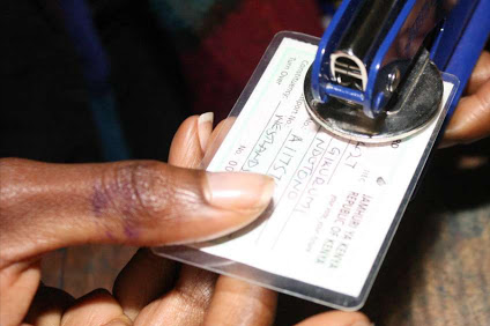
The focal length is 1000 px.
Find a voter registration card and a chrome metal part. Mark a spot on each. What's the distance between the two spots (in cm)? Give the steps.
Voter registration card: pixel (310, 190), depth ~ 30.5 cm
Chrome metal part: pixel (398, 110), depth ~ 31.3 cm
Offset across the image ~ 3.7 cm
Depth offset = 31.3 - 30.5 = 0.8 cm
Total distance = sqrt(offset across the image**2 + depth offset**2) = sqrt(3.7**2 + 0.8**2) = 3.8 cm
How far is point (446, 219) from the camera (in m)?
0.392
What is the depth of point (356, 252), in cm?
29.3
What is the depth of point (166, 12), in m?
0.442
